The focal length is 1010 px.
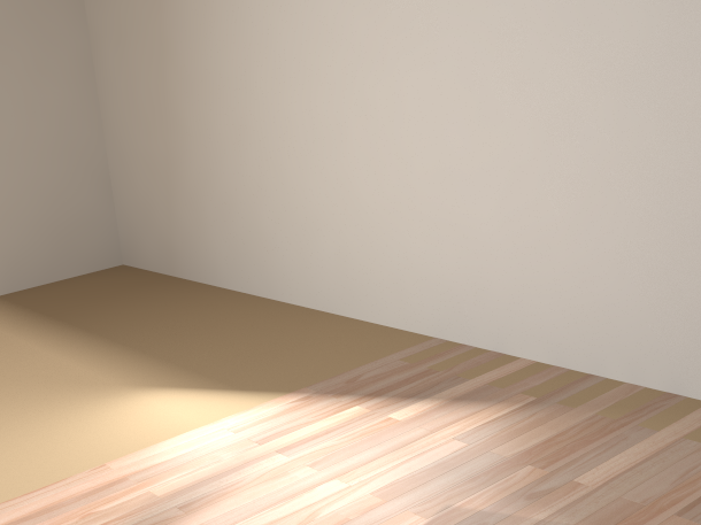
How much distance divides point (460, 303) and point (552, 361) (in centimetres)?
52

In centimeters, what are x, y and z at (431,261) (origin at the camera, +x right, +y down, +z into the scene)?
(35, -1, 438)

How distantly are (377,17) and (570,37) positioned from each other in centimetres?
108

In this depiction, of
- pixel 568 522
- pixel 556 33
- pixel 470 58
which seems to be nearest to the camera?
pixel 568 522

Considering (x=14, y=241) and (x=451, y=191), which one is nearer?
(x=451, y=191)

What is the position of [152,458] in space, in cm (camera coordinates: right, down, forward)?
(-67, 66, 359)

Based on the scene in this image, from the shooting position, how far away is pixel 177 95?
5.87m

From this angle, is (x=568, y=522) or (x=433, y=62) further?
(x=433, y=62)

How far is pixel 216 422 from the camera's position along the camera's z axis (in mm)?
3845

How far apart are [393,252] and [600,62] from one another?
150 centimetres

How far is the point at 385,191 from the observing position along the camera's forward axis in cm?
452

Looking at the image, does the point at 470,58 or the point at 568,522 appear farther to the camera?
the point at 470,58

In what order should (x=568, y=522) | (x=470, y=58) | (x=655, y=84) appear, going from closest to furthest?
(x=568, y=522) < (x=655, y=84) < (x=470, y=58)

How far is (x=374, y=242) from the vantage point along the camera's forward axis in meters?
4.68

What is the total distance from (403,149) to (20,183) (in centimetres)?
319

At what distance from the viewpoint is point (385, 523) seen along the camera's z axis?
2.91m

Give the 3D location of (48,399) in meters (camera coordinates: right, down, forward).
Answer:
(-1.25, 0.56, 4.38)

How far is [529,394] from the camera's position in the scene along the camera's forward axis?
3.68 meters

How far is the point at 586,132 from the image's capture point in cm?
352

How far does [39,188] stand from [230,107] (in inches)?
71.8

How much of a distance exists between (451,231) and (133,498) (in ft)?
5.47

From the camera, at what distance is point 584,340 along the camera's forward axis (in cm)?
378

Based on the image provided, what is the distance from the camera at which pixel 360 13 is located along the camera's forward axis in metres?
4.36
